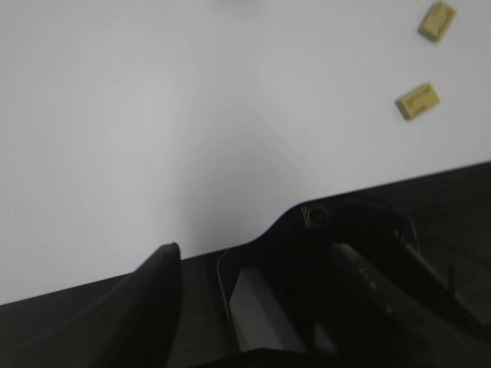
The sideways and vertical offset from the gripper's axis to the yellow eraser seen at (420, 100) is 14.7 cm right and 1.4 cm up.
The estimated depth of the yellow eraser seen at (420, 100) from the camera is 33.0 cm.
